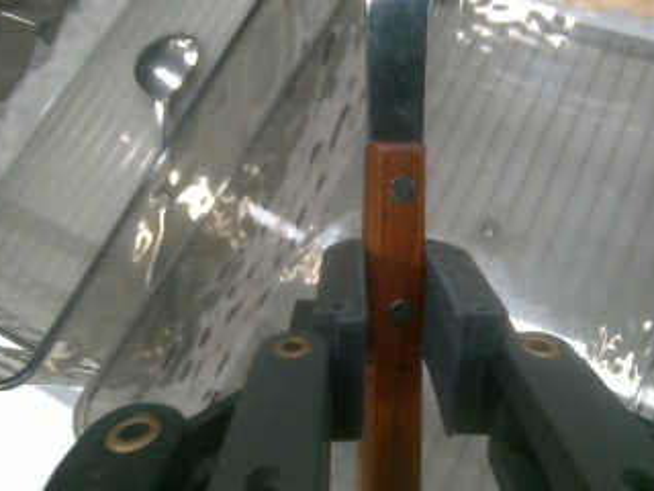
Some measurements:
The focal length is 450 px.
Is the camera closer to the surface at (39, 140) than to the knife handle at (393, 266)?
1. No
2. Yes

1. No

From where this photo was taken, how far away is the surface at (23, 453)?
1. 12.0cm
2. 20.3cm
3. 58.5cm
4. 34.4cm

2. 20.3cm

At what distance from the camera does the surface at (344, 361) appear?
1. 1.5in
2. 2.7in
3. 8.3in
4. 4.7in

2. 2.7in

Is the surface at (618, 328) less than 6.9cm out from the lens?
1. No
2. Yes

1. No

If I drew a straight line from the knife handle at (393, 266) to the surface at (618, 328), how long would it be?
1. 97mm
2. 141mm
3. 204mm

2. 141mm

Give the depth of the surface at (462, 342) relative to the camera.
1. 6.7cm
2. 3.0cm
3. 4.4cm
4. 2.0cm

1. 6.7cm

